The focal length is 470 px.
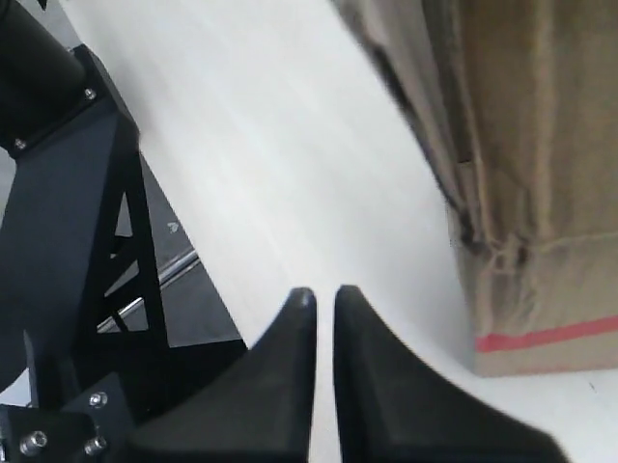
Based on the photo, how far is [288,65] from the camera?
0.392 meters

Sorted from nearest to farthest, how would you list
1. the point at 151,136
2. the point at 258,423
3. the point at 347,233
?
the point at 258,423, the point at 347,233, the point at 151,136

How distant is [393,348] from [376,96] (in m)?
0.291

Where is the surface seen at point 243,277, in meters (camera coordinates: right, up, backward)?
(-0.043, -0.044, -0.320)

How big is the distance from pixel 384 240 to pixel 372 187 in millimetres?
40

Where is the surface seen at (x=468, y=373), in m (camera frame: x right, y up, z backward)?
(0.086, -0.087, -0.256)

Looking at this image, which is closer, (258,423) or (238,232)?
(258,423)

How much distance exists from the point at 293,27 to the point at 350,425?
1.248ft

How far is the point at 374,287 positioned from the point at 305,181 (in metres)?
0.093

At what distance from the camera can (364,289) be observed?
29.3 centimetres

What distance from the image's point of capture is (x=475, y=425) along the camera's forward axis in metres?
0.059

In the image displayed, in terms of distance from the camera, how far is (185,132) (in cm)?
39.7

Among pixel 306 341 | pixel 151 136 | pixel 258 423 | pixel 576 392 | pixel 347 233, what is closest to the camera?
pixel 258 423

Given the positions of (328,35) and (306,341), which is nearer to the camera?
(306,341)

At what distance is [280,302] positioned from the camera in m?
0.304

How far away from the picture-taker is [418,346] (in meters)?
0.270

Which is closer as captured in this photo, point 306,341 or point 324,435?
point 306,341

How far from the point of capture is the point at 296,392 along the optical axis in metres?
0.069

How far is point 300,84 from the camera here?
37.9cm

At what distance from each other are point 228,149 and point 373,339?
30.5cm

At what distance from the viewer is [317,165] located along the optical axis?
342 millimetres

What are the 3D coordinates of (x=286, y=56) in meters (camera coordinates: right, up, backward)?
(-0.018, 0.129, -0.397)

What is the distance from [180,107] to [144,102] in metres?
0.041
